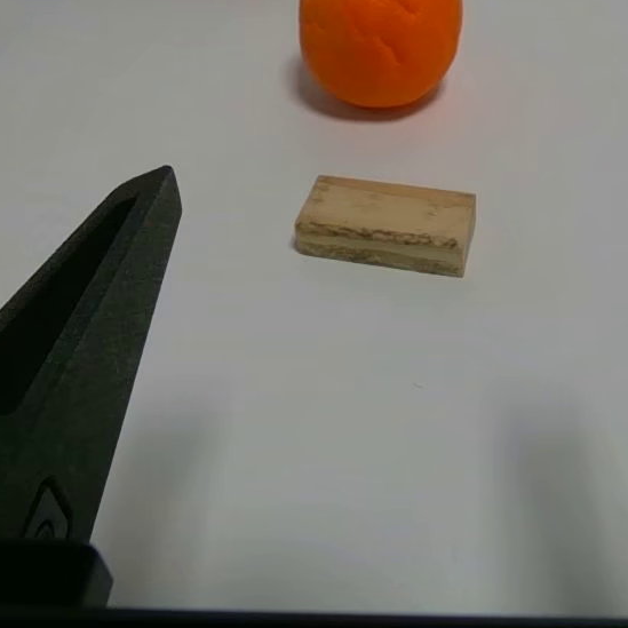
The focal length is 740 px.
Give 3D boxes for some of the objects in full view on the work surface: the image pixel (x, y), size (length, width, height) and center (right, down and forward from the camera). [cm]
1. wooden block: [423, 230]; [6.3, 2.8, 1.5]; [2.7, -3.1, 27.4] cm

